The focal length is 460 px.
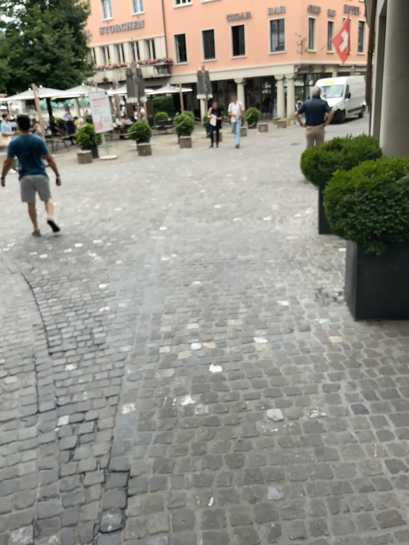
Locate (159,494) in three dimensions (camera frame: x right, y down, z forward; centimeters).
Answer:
(-19, 100, 200)

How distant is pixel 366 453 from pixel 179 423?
0.95 meters

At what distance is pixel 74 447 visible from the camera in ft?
7.71

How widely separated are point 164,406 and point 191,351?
2.13ft

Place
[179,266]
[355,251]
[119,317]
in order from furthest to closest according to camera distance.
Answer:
[179,266]
[119,317]
[355,251]

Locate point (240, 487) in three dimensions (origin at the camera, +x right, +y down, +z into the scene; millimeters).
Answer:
(162, 964, 1992)

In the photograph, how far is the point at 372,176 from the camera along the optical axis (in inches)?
125

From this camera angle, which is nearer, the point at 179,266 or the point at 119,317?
the point at 119,317

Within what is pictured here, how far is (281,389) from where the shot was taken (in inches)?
106

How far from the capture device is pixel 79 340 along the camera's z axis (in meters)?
3.51

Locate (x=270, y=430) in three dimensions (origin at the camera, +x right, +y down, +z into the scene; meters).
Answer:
(0.34, 0.84, 2.35)

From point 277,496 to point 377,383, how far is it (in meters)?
1.02

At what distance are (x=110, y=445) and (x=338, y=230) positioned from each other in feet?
6.79

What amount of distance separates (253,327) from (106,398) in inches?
49.3

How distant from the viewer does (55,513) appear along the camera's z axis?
196 cm

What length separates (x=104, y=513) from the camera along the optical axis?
1.93 m

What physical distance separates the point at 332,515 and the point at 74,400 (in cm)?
160

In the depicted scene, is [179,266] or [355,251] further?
[179,266]

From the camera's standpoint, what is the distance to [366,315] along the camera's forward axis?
3.36 meters

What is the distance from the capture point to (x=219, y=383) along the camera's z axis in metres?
2.81

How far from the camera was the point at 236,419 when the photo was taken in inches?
96.7

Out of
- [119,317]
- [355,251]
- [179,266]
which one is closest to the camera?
[355,251]
